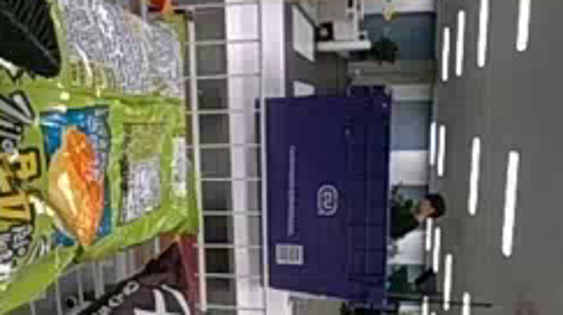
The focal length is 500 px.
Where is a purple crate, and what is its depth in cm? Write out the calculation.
Location: (327, 135)
Opposite edges: (328, 98), (328, 295)
Size in pixels = 295 − 98 = 197 px
Actual size ≈ 49.1 cm
Depth = focal length × actual size / size in pixels = 500 × 49.1 / 197 = 124.6 cm
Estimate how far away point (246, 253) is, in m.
1.242
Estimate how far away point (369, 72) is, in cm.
1264.4
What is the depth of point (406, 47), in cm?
1221.8
